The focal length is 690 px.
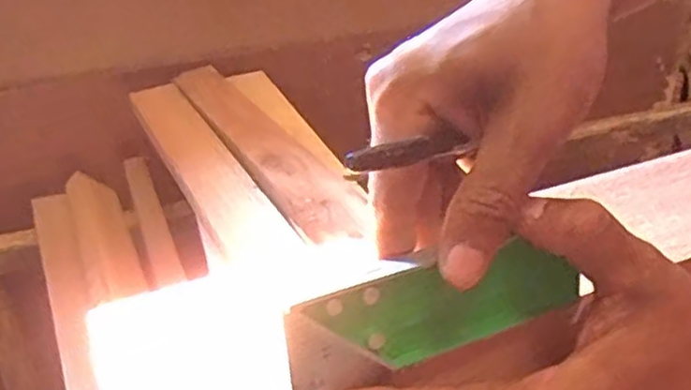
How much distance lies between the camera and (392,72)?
24.6cm

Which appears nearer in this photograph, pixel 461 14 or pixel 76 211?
pixel 461 14

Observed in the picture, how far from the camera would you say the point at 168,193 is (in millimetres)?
1195

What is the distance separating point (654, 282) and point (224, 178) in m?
0.679

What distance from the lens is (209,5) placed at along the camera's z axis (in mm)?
1672

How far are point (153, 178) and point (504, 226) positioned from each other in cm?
100.7

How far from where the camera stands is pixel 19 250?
1.120m

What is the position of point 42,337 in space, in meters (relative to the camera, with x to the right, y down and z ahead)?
(-0.540, 0.255, 1.236)

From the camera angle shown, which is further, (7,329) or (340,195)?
(7,329)

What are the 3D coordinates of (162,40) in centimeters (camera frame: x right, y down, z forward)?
(-37.5, -31.5, 141.9)

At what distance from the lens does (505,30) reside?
242 millimetres

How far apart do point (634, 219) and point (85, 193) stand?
996 mm

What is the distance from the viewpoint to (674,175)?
0.413 meters

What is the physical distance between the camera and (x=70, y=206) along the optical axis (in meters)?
1.113

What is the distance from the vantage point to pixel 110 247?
1058mm

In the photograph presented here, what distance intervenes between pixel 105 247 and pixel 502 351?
2.893 feet

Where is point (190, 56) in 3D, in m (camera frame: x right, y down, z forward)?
(-0.339, -0.302, 1.517)

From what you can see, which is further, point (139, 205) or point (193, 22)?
point (193, 22)

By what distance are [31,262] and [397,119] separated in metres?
1.042

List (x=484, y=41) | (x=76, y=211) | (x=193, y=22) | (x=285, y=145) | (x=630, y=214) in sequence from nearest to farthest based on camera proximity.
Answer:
1. (x=484, y=41)
2. (x=630, y=214)
3. (x=285, y=145)
4. (x=76, y=211)
5. (x=193, y=22)

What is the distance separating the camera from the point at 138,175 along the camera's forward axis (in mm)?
1145

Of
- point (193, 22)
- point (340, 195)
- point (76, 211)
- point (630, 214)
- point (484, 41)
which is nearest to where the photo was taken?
point (484, 41)

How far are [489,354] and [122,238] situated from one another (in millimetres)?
898
